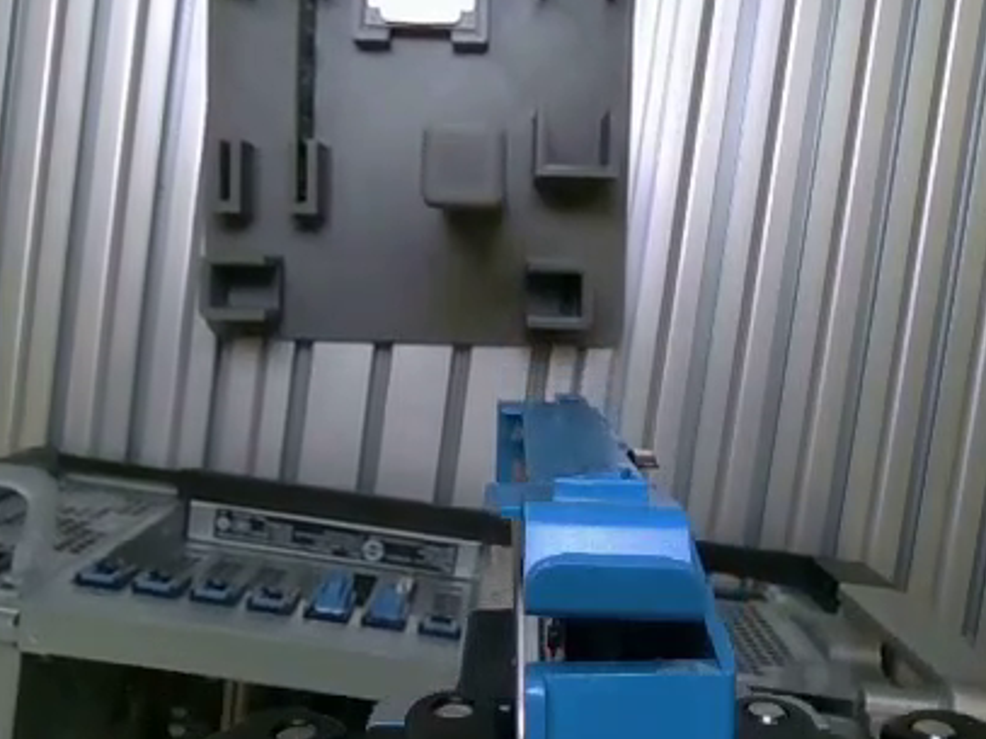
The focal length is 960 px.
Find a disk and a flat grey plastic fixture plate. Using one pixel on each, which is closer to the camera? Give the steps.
Disk: at (623, 735), depth ≈ 10.3 cm
Flat grey plastic fixture plate: at (383, 260), depth ≈ 47.6 cm
Depths: 10.3 < 47.6
Answer: disk
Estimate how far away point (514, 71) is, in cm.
47.1
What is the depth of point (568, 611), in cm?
11.6
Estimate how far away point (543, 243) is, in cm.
47.5
